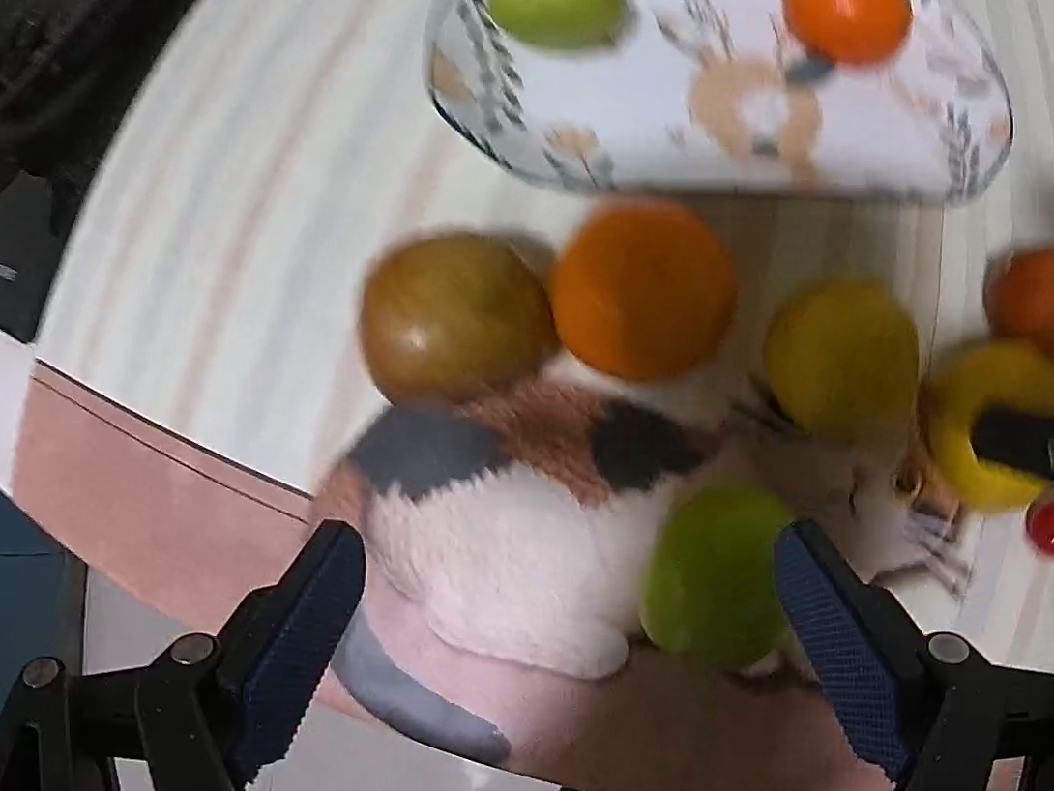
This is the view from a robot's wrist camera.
camera-to-orange at pixel (645, 287) distance ... 18.0 centimetres
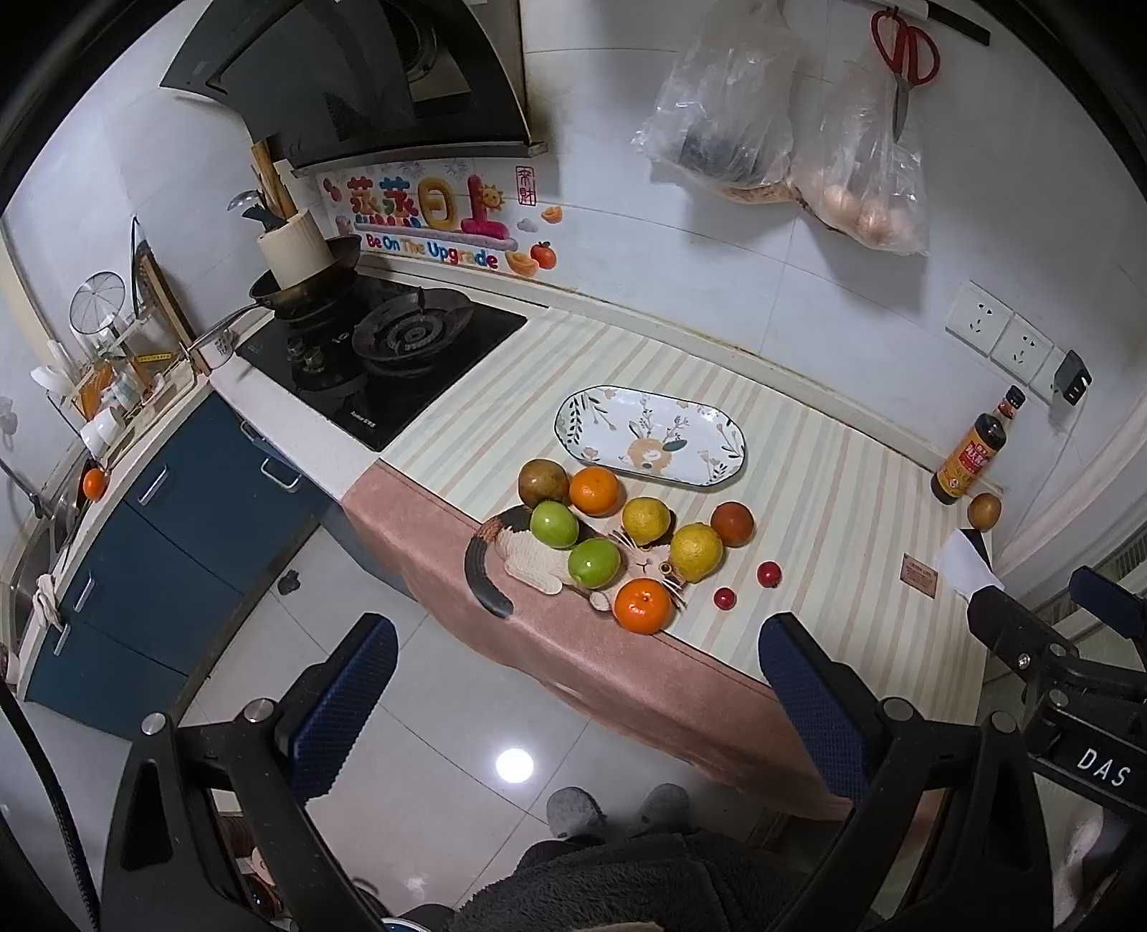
camera-to-orange at pixel (643, 606) distance ... 45.6 centimetres
